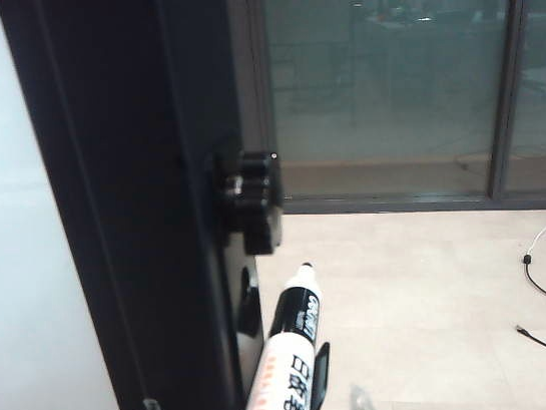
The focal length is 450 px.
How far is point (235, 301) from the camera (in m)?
0.101
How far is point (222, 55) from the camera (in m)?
0.094
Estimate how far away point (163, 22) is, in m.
0.068
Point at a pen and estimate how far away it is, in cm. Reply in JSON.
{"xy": [283, 392], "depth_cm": 10.6}
